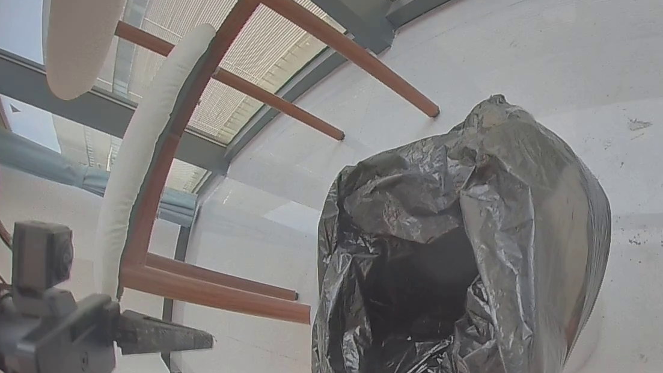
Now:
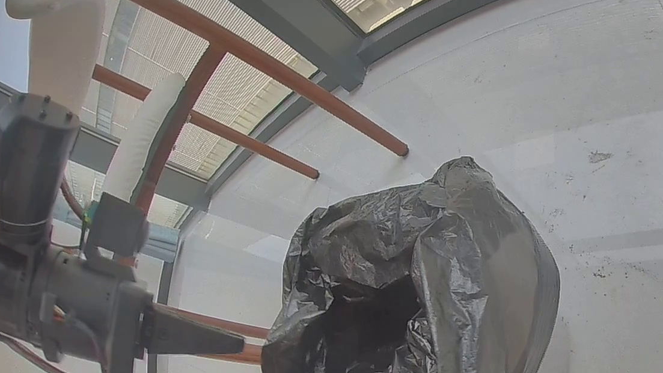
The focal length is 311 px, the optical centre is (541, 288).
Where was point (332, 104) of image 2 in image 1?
[366, 61]
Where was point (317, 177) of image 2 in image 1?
[342, 139]
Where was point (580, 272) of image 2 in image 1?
[615, 238]
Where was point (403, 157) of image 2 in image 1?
[434, 119]
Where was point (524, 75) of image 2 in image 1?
[561, 41]
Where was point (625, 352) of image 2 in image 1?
[657, 321]
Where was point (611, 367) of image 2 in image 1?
[642, 335]
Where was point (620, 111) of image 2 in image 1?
[660, 81]
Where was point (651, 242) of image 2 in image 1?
out of view
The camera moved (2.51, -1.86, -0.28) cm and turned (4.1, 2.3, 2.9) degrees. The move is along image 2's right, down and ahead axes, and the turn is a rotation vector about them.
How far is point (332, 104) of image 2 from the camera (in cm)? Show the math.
Same point in image 1: (366, 61)
Lens distortion: too large to triangulate
Estimated depth ≈ 37.8 cm
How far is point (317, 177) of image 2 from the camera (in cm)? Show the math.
Same point in image 1: (342, 139)
Lens distortion: too large to triangulate
Estimated depth ≈ 65.5 cm
